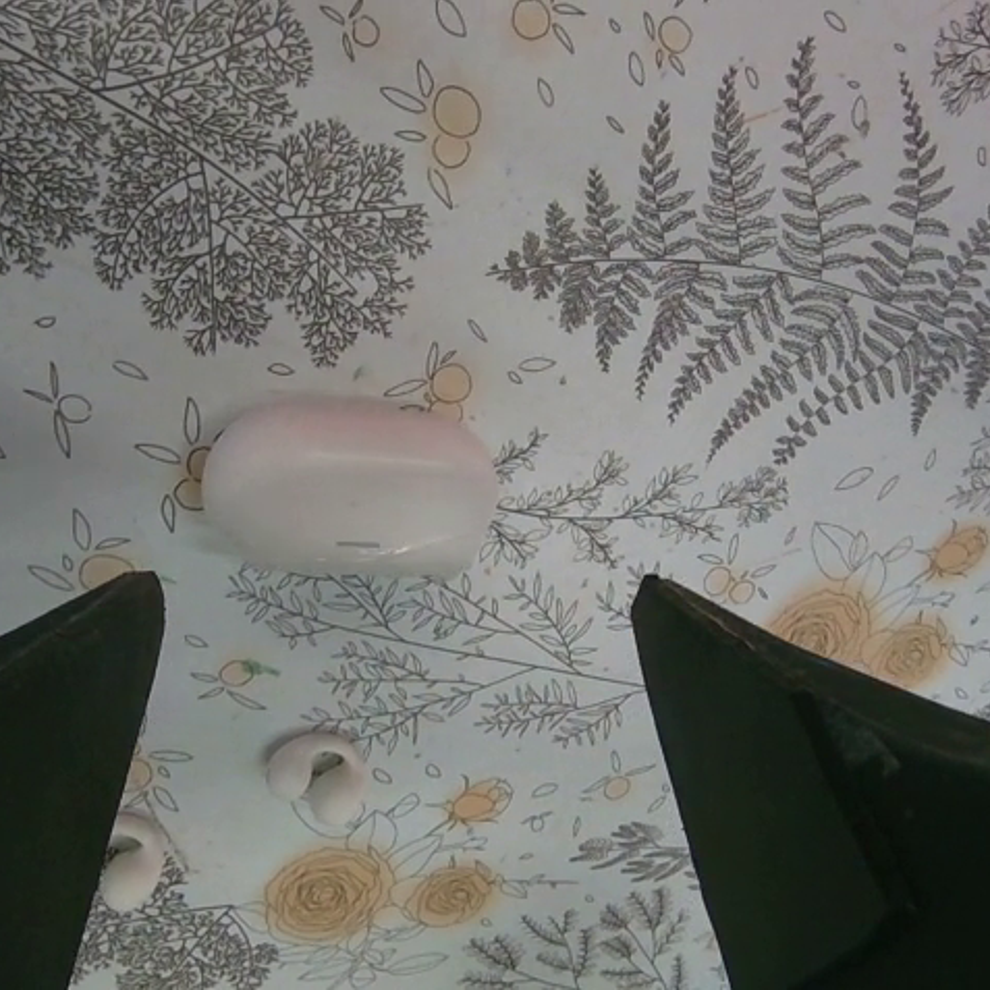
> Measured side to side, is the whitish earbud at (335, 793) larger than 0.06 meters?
No.
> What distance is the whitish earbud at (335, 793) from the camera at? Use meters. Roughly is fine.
0.22 meters.
